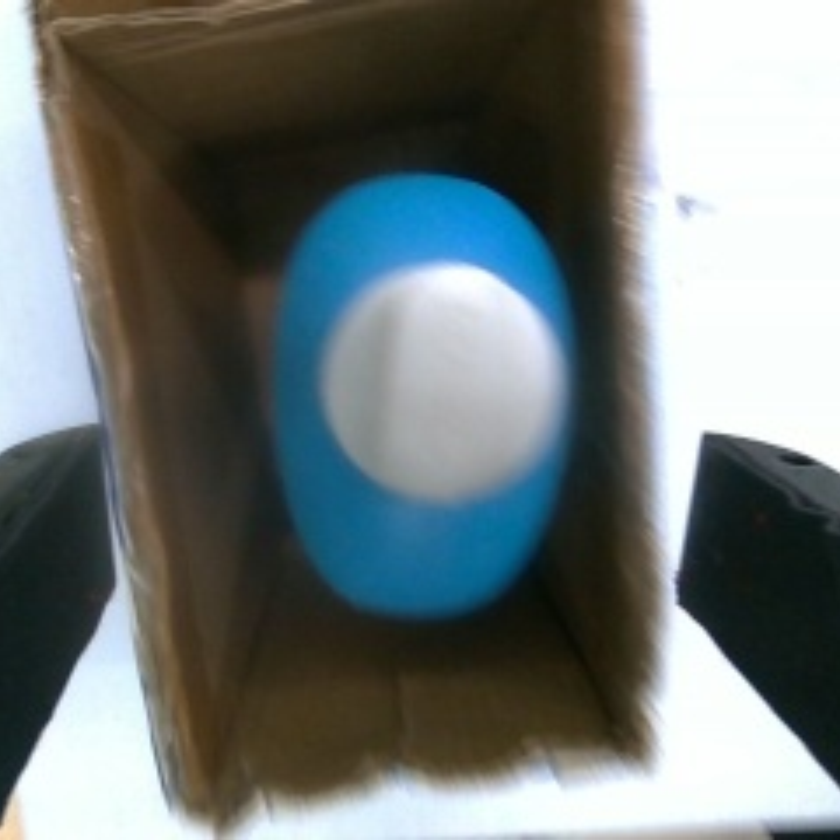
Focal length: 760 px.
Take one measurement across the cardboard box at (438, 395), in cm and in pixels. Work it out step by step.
True size ~ 9.7 cm
Opposite edges: (106, 410), (641, 386)
Size in pixels = sqrt((641 - 106)**2 + (410 - 386)**2) = 536 px
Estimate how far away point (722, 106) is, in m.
0.281
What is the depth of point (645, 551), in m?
0.143
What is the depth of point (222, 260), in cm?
25.3
